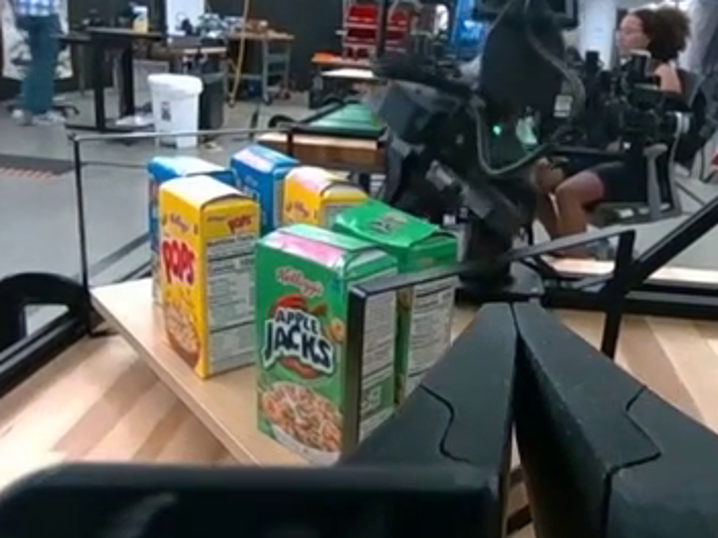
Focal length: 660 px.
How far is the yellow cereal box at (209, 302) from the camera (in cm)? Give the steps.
Actual span ≈ 13.5 cm
Edge pixels: (209, 178), (209, 375)
Span in pixels = 375 - 178 = 197 px
Depth = focal length × actual span / span in pixels = 660 × 13.5 / 197 = 45.2 cm
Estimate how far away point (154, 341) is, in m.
0.494
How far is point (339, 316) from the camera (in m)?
0.341
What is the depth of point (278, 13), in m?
4.968
